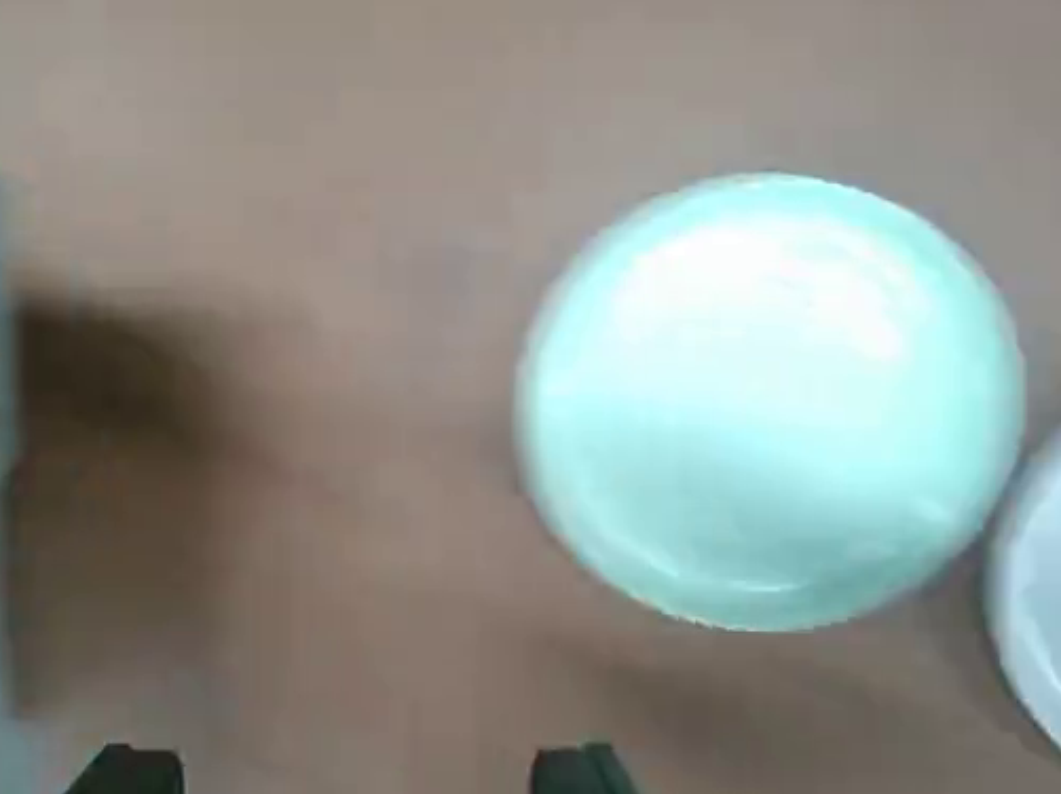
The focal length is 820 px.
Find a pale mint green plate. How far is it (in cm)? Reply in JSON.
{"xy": [772, 381], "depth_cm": 34.3}
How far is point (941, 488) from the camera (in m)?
0.322
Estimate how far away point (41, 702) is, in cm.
54.9
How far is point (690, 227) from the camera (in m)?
0.343
